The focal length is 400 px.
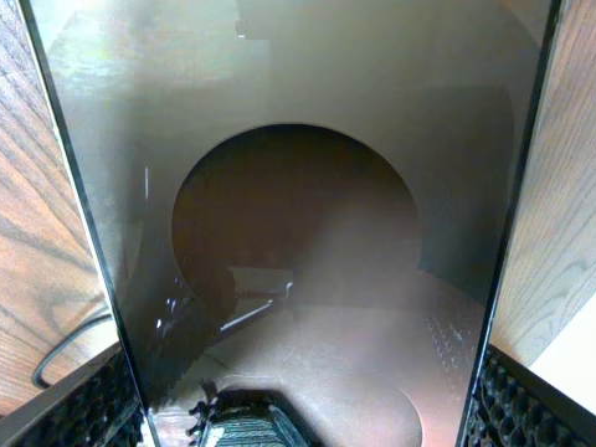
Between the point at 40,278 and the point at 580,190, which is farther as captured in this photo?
the point at 580,190

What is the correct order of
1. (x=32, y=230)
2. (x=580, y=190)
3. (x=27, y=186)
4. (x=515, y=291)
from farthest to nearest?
(x=515, y=291), (x=580, y=190), (x=32, y=230), (x=27, y=186)

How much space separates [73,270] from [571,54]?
335mm

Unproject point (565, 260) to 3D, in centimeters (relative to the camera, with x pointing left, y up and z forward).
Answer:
(-31.9, -4.4, 46.3)

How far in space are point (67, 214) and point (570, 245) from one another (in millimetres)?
478

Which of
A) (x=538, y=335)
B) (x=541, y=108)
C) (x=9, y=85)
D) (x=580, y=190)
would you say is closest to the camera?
(x=9, y=85)

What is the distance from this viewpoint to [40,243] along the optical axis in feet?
0.795

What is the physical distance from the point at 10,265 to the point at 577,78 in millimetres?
368

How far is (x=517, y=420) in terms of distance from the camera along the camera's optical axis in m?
0.072

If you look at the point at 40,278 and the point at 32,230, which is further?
the point at 40,278

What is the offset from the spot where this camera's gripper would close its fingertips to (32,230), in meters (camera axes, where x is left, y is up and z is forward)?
(0.153, 0.030, 0.139)

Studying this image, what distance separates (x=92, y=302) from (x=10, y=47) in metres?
0.190

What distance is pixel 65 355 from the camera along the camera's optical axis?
34.6 cm

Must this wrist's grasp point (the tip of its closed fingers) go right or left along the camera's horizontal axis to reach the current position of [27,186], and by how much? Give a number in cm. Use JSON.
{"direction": "left", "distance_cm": 14.1}

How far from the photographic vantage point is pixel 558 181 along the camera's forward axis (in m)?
0.328

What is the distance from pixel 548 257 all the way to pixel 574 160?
0.566ft

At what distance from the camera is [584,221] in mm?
398

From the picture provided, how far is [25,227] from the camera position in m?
0.231

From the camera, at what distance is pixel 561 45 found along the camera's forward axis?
22.0cm

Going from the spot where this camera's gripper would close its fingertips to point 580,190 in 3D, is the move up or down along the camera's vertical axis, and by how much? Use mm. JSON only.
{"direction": "up", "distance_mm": 63}

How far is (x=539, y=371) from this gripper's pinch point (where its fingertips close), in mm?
967

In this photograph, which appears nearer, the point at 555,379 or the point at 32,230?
the point at 32,230

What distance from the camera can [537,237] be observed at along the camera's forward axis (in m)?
0.397

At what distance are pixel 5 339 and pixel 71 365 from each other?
69 mm

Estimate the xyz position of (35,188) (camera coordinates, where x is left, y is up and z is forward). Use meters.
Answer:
(0.135, 0.018, 0.212)

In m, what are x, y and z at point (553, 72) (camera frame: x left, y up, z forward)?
(-0.154, 0.091, 0.234)

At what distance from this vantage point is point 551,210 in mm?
363
